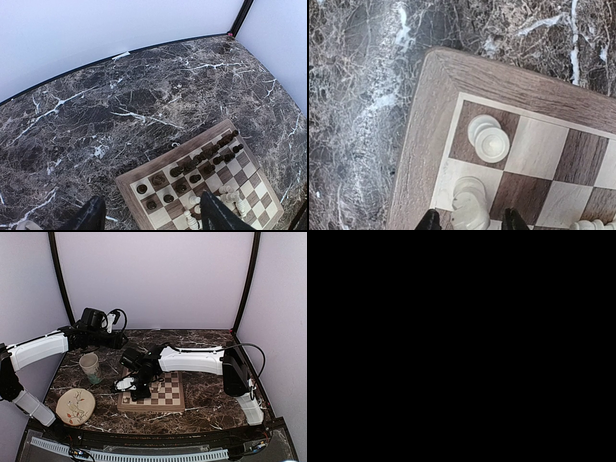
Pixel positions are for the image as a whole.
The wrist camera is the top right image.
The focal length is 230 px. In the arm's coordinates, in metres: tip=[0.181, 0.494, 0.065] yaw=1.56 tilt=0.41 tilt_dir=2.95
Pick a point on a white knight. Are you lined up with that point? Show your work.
White knight: pixel (467, 203)
Spot straight below the gripper: (471, 219)
Error right in the image ≈ -0.001 m
Error up in the image ≈ 0.008 m
Image right, in the arm's axes = (cos(yaw), sin(yaw)) = (cos(1.56), sin(1.56)) = (0.011, 1.000)
Image up, in the arm's axes = (-sin(yaw), cos(yaw)) = (-1.000, 0.011)
Move = error right · image right + error up · image up = -0.001 · (0.011, 1.000) + 0.008 · (-1.000, 0.011) = (-0.008, -0.001) m
Target = tip + move = (0.181, 0.494) + (-0.008, -0.001) = (0.173, 0.493) m
Length of the move = √((-0.008)² + (-0.001)²) = 0.008 m
Lined up (within 0.02 m)? 0.008 < 0.02, so yes
